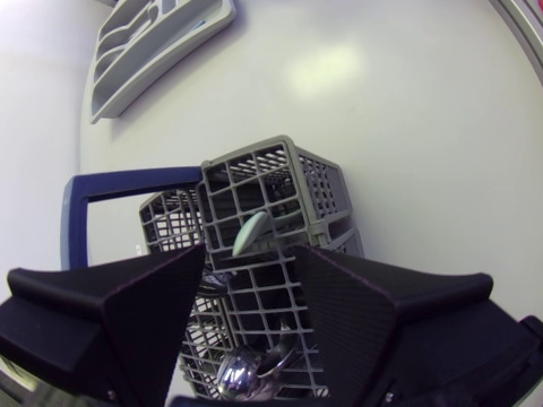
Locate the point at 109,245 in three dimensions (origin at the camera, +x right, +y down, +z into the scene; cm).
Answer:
(-34.4, 9.8, 46.6)

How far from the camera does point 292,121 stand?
0.26 m

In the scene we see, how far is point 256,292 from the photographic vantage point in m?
0.14

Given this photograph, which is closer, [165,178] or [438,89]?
[165,178]

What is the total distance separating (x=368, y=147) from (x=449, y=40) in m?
0.15

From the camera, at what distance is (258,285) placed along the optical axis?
145mm

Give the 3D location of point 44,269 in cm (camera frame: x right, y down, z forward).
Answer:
(-53.7, 17.5, 42.1)

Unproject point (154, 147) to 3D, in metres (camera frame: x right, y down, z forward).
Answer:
(-0.186, -0.088, 0.372)

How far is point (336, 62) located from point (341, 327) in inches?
9.68

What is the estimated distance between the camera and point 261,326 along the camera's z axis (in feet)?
0.48

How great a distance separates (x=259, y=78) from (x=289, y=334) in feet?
0.86

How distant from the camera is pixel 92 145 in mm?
505

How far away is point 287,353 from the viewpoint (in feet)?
0.43

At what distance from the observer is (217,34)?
30.2cm

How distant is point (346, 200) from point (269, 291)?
0.373 feet

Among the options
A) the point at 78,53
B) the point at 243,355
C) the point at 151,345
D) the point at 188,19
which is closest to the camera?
the point at 151,345

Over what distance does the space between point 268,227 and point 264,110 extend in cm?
17.9

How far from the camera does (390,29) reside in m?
0.20

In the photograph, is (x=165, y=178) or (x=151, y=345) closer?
(x=151, y=345)

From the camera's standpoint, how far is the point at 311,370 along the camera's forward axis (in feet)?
0.42

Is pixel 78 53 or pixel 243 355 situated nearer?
pixel 243 355

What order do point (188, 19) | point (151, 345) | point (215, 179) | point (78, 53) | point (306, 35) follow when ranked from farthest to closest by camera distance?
point (78, 53)
point (188, 19)
point (306, 35)
point (215, 179)
point (151, 345)

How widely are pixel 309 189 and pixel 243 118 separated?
0.600ft
